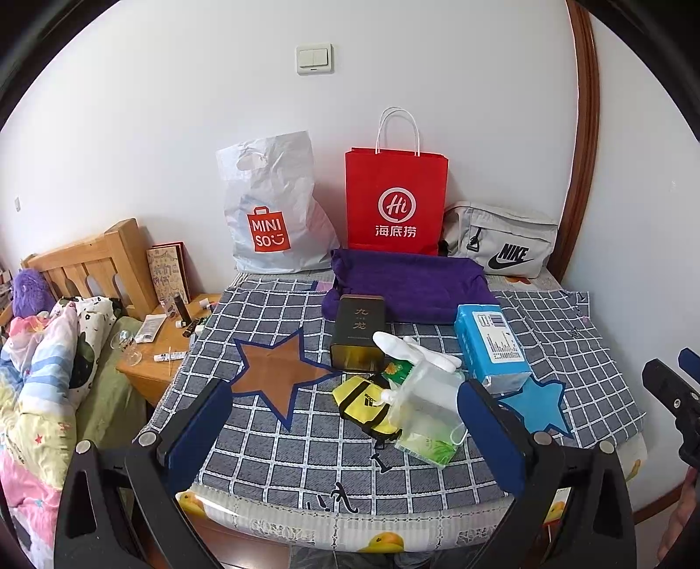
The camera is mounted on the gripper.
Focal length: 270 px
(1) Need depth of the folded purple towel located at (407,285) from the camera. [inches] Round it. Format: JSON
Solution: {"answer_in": 23}
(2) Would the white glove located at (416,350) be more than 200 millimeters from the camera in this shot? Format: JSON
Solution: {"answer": true}
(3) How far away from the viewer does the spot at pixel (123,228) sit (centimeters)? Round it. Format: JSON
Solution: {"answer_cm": 62}
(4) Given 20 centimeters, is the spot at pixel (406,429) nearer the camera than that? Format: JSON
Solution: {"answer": false}
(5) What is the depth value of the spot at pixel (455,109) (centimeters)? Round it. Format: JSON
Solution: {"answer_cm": 51}
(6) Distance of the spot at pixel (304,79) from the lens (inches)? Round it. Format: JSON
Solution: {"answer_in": 19}
